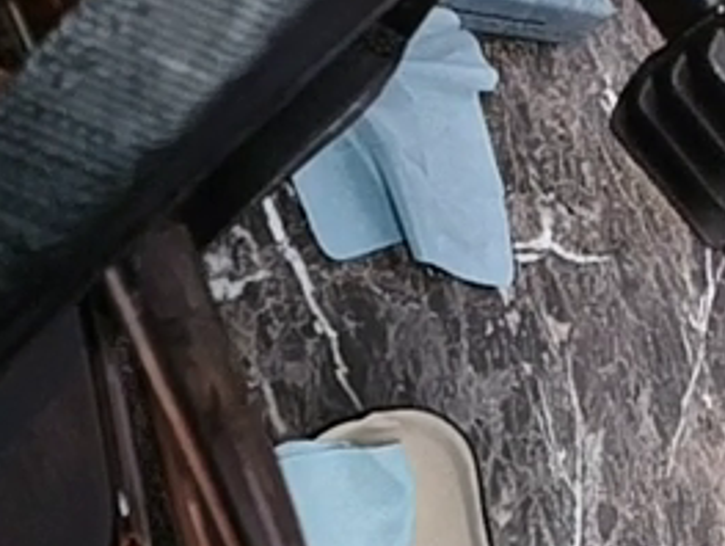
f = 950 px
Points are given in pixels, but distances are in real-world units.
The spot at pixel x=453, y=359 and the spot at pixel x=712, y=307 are 21.4 centimetres apart.
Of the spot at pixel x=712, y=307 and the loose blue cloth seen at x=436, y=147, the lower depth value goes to the loose blue cloth seen at x=436, y=147.
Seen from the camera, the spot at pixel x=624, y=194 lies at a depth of 46.9 centimetres.
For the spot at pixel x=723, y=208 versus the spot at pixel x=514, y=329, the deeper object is the spot at pixel x=514, y=329.
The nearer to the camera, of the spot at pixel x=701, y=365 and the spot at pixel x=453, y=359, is the spot at pixel x=453, y=359.
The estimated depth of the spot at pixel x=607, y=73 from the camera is 49.6 centimetres.
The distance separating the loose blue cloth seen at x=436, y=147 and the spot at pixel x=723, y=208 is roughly 28.3 centimetres.
